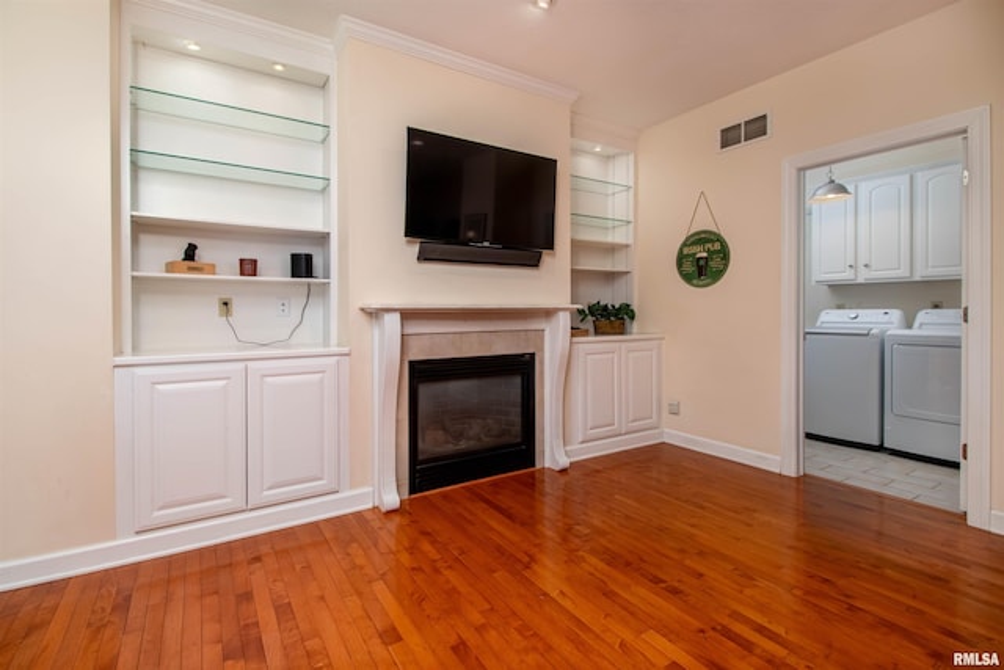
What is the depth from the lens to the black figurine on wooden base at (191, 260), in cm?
259.6
